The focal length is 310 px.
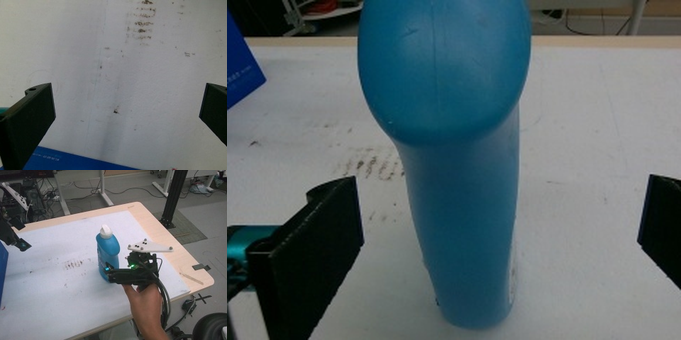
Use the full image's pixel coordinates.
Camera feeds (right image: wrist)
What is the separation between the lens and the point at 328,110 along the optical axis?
14.51 inches

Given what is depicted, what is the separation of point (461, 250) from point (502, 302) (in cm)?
6.0

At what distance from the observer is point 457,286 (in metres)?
0.137

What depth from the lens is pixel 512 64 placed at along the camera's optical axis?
7.7 centimetres

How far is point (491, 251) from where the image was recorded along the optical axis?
12.3cm

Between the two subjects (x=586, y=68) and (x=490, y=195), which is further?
(x=586, y=68)

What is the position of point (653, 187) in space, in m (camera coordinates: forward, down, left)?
(0.087, 0.005, -0.058)

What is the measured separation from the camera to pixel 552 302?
0.182m

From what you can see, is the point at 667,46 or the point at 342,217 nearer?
the point at 342,217

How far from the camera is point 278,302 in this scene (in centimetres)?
6.2

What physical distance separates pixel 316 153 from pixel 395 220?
12.8 cm

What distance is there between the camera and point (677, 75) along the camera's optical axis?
13.71 inches

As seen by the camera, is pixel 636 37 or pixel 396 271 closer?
pixel 396 271

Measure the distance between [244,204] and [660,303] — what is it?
0.319 meters

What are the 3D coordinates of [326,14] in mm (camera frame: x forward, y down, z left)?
(2413, -1204, 980)

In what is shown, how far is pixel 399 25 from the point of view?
0.244 feet

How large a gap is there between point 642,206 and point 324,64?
17.89 inches
